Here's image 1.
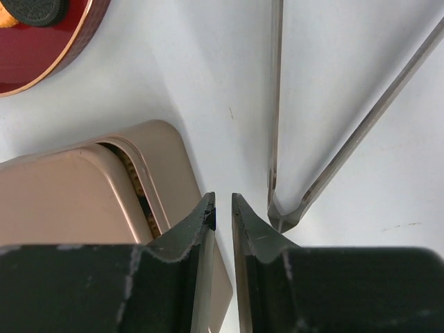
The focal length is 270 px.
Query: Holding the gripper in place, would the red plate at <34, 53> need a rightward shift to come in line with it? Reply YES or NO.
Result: YES
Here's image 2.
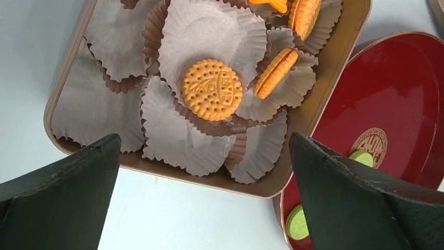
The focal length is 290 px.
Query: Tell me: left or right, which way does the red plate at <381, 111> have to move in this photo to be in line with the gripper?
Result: Left
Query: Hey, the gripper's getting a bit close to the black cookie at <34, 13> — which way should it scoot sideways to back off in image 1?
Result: Right
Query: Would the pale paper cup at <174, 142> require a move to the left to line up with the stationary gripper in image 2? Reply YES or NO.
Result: NO
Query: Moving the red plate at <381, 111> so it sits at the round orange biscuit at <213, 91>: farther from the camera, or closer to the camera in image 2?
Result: Closer
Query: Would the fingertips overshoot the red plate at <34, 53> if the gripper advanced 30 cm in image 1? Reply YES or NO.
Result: YES
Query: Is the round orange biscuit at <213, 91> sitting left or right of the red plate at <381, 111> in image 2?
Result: Left
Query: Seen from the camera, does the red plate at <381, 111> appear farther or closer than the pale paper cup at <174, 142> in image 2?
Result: Farther
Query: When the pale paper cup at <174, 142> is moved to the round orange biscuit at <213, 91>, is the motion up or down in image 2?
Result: Up
